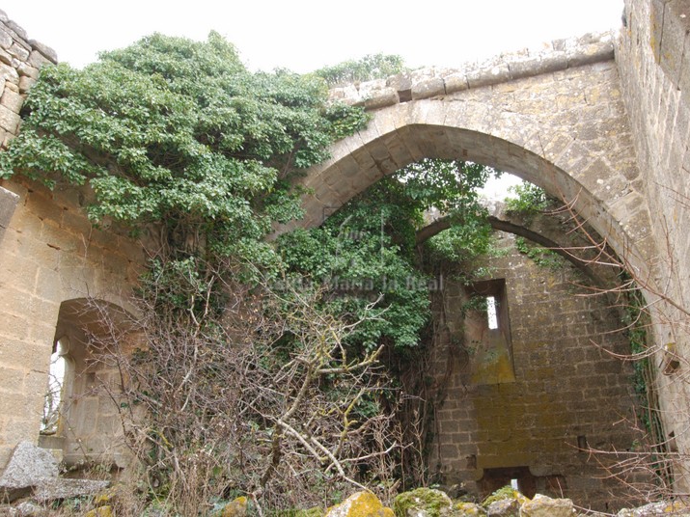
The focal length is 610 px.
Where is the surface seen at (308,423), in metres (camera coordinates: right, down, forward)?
(-0.22, 1.02, 3.76)

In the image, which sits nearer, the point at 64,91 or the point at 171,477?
the point at 171,477

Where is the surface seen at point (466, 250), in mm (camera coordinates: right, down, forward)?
(1986, -134, 9974)

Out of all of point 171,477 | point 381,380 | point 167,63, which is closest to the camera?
point 171,477

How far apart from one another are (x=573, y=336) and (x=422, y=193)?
4.04 meters

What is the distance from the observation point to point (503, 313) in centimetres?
1046

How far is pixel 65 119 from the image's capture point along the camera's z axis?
4.93 metres

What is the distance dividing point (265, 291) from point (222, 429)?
192 cm

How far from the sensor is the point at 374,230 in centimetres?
732

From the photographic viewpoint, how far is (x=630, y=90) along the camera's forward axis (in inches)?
207

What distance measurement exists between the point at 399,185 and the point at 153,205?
3.45m

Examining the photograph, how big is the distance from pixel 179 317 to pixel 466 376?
18.8 feet

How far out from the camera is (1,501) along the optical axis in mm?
4043

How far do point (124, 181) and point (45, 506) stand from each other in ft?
8.44

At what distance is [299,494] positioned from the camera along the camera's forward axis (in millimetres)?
4055

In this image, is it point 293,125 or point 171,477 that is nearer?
point 171,477

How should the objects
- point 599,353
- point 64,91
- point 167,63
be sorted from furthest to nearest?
point 599,353 > point 167,63 > point 64,91

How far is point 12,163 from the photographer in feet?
15.3

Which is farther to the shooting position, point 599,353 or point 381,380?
point 599,353

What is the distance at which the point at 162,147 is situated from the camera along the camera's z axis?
5409 mm

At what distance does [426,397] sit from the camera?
9344mm

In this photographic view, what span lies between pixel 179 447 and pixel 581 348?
719cm

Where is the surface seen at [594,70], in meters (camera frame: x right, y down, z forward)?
(2.49, -1.87, 6.07)
